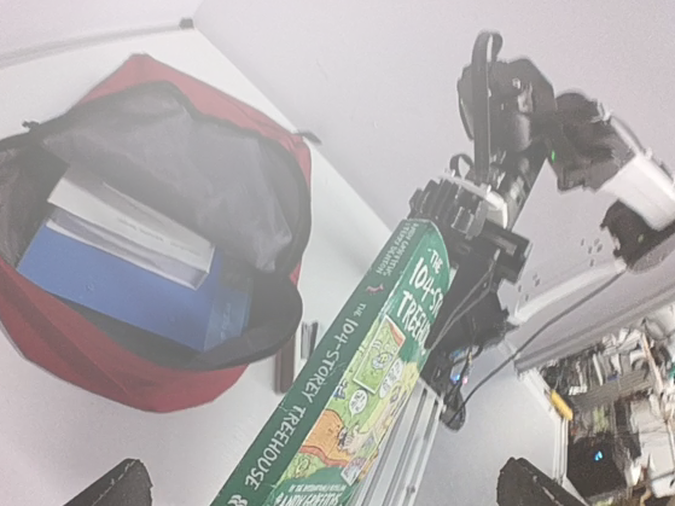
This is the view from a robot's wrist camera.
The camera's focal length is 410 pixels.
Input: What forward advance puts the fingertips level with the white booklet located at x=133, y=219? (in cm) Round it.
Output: Approximately 29 centimetres.
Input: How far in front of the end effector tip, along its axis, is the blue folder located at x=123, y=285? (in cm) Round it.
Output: About 26 centimetres along the axis.
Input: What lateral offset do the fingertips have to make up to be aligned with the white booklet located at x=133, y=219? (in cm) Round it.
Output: Best guess: 19 centimetres left.
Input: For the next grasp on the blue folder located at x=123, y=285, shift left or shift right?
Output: It's left for the blue folder located at x=123, y=285.
